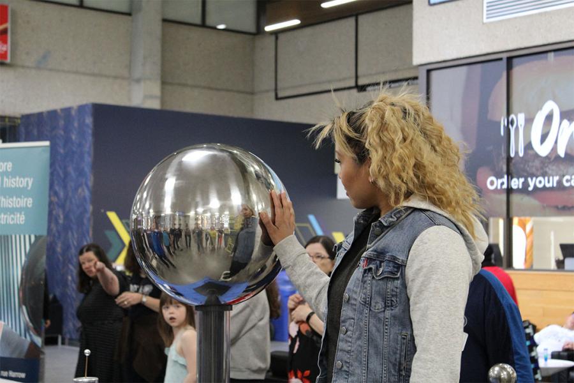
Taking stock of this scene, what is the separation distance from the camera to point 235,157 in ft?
4.98

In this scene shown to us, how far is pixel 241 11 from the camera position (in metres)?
15.8

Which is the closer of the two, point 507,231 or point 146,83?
point 507,231

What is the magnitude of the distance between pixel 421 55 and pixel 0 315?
414 cm

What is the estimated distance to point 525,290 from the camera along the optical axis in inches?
259

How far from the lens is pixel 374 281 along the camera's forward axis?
4.76 feet

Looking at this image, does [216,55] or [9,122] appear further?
[216,55]

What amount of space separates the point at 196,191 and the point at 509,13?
5650 millimetres

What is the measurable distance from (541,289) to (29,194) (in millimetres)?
3946

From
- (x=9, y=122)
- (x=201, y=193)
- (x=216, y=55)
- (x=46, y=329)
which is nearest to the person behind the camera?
(x=201, y=193)

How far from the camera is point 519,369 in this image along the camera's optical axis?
2566 millimetres

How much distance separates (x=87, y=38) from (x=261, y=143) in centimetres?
384

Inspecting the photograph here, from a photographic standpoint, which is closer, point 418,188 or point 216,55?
point 418,188

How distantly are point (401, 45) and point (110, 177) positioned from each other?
18.1 feet

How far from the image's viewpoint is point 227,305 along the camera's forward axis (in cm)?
157

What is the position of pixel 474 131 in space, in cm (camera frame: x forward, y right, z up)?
(707, 163, 52)

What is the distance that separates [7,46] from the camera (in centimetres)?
1280

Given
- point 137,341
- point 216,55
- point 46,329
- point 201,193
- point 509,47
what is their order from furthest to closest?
point 216,55, point 46,329, point 509,47, point 137,341, point 201,193

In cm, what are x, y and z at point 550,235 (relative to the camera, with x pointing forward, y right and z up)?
(661, 213, -35)

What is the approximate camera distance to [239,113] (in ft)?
52.2

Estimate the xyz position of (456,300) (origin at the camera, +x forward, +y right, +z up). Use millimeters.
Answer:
(1382, 288, -185)

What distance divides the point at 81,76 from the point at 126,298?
9667 millimetres

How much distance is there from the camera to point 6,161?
5.20 m
